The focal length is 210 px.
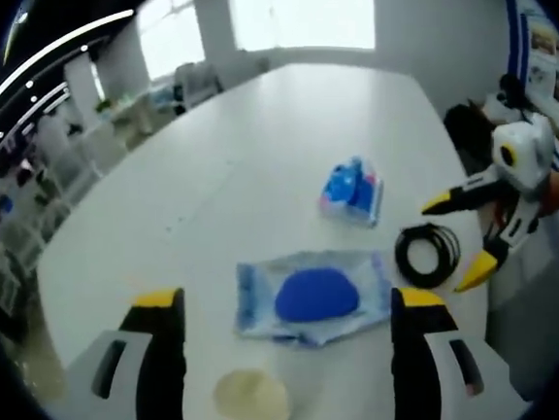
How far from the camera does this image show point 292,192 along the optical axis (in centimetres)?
40.4

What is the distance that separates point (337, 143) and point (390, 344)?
46.9 cm

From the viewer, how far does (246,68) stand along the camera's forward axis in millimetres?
1339

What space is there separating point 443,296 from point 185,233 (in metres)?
0.45

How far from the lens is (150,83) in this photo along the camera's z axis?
2944mm

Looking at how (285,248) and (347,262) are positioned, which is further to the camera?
(285,248)

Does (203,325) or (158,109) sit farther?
(158,109)

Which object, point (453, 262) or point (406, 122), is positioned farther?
point (406, 122)

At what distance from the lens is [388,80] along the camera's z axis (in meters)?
1.03

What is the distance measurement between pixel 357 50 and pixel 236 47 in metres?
1.56

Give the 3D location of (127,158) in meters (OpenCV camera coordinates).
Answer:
(-0.625, -0.204, 0.658)

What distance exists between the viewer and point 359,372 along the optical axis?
0.18 metres

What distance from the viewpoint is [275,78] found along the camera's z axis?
116.8cm

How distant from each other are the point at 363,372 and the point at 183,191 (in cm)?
49.2

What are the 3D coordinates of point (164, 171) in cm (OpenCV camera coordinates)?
(-33.8, -11.0, 53.0)

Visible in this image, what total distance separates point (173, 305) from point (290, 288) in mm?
201

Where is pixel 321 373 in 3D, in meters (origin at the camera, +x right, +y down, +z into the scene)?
(0.049, 0.198, 0.187)

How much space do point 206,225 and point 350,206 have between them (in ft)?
0.86

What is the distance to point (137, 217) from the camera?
0.41 metres

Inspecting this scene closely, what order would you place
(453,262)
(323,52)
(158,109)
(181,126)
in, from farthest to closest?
1. (158,109)
2. (323,52)
3. (181,126)
4. (453,262)

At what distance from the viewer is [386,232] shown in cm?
31.0

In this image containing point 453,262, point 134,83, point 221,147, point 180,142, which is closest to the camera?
point 453,262

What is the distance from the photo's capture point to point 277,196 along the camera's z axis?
400mm
